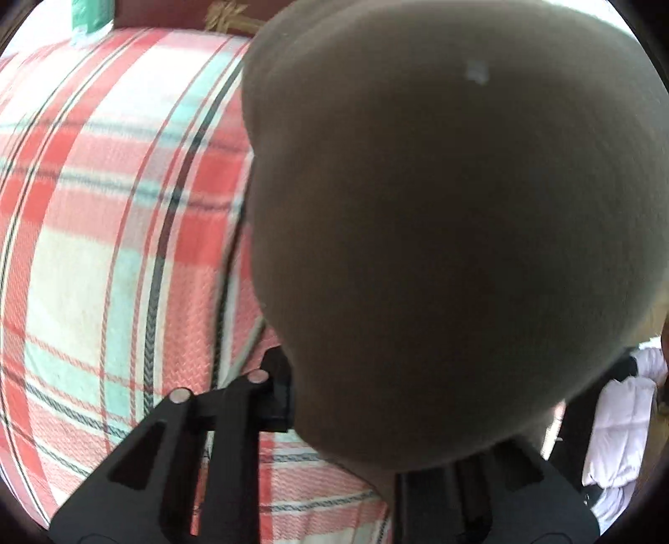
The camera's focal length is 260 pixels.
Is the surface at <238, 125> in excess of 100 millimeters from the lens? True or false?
True.
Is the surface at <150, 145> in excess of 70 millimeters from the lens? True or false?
True.
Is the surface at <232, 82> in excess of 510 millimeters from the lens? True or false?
False.
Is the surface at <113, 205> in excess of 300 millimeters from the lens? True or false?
False.
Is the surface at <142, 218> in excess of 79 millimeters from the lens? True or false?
True.
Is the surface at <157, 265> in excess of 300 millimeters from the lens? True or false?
False.
